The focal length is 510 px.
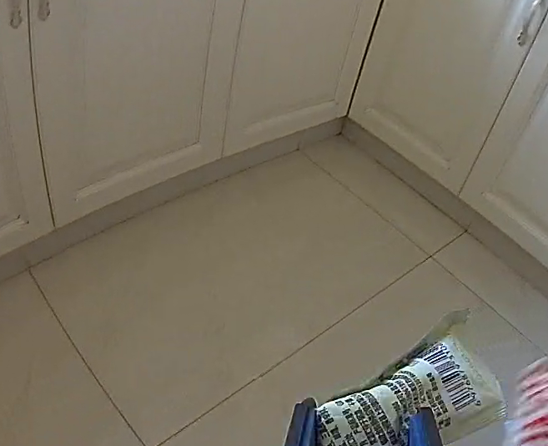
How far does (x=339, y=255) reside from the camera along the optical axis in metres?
1.16

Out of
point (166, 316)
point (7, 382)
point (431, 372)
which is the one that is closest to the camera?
point (431, 372)

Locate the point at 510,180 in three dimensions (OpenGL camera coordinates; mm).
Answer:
(556, 112, -1135)

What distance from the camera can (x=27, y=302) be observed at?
953 millimetres

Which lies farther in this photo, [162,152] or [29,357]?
[162,152]

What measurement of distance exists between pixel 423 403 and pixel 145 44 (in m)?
0.89

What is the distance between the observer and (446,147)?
1.25 metres

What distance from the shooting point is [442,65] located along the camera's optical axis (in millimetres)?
1168

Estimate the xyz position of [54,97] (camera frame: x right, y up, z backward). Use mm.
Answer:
(-383, 223, -821)

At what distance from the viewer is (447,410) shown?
12.6 cm

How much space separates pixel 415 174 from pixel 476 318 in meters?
0.45

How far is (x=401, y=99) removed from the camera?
1305mm

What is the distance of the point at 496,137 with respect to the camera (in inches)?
44.30

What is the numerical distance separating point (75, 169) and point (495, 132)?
36.21 inches

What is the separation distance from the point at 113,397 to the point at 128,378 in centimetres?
4.7

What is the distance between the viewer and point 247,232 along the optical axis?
117.3 cm

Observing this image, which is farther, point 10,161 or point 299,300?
point 299,300
